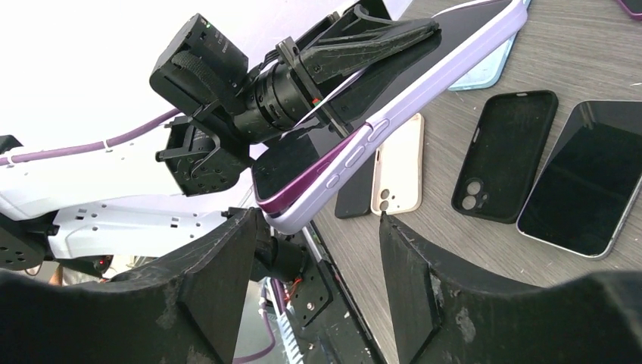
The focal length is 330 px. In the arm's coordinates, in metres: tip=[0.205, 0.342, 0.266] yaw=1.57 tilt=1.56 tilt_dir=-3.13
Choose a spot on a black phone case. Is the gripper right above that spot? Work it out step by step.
Black phone case: pixel (518, 114)
Going straight down, the gripper lands at: (316, 220)
Offset right in the picture: about 0.077 m
Offset up in the picture: about 0.208 m
Picture right, in the arm's axes = (cos(yaw), sin(yaw)) = (cos(1.57), sin(1.57)) = (0.001, 1.000)
Picture up, in the arm's axes = (-sin(yaw), cos(yaw)) = (-1.000, 0.001)
Move = offset right * picture right + offset up * picture up = 0.077 * (0.001, 1.000) + 0.208 * (-1.000, 0.001) = (-0.208, 0.077) m
New position = tip + move = (0.205, 0.342) + (-0.208, 0.077) = (-0.003, 0.419) m
Length of the move = sqrt((-0.208)^2 + 0.077^2) = 0.222 m
Lined up (within 0.02 m)? 0.222 >= 0.02, so no
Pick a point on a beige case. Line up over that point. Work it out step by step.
Beige case: pixel (400, 152)
Going straight down, the gripper lands at: (316, 220)
Offset right in the picture: about -0.074 m (as if seen from straight overhead; perspective puts the point's pixel right of the landing spot)
Offset up in the picture: about 0.252 m
Picture right, in the arm's axes = (cos(yaw), sin(yaw)) = (cos(1.57), sin(1.57)) = (0.001, 1.000)
Picture up, in the arm's axes = (-sin(yaw), cos(yaw)) = (-1.000, 0.001)
Move = offset right * picture right + offset up * picture up = -0.074 * (0.001, 1.000) + 0.252 * (-1.000, 0.001) = (-0.252, -0.074) m
New position = tip + move = (0.205, 0.342) + (-0.252, -0.074) = (-0.047, 0.268) m
Length of the move = sqrt((-0.252)^2 + (-0.074)^2) = 0.263 m
Lined up before the move (within 0.02 m)? 0.263 >= 0.02, so no
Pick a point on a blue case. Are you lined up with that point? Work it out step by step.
Blue case: pixel (480, 79)
Going straight down, the gripper lands at: (316, 220)
Offset right in the picture: about 0.060 m
Offset up in the picture: about 0.286 m
Picture right, in the arm's axes = (cos(yaw), sin(yaw)) = (cos(1.57), sin(1.57)) = (0.001, 1.000)
Picture up, in the arm's axes = (-sin(yaw), cos(yaw)) = (-1.000, 0.001)
Move = offset right * picture right + offset up * picture up = 0.060 * (0.001, 1.000) + 0.286 * (-1.000, 0.001) = (-0.286, 0.060) m
New position = tip + move = (0.205, 0.342) + (-0.286, 0.060) = (-0.081, 0.402) m
Length of the move = sqrt((-0.286)^2 + 0.060^2) = 0.292 m
Lined up (within 0.02 m)? 0.292 >= 0.02, so no
